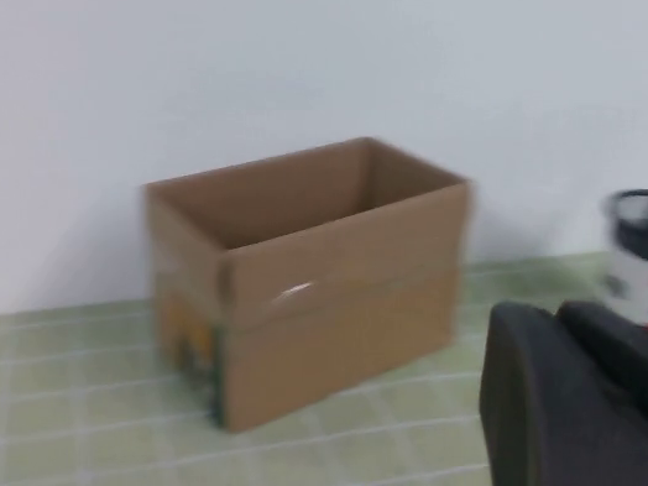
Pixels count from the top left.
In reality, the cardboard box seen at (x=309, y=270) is 22.0cm wide.
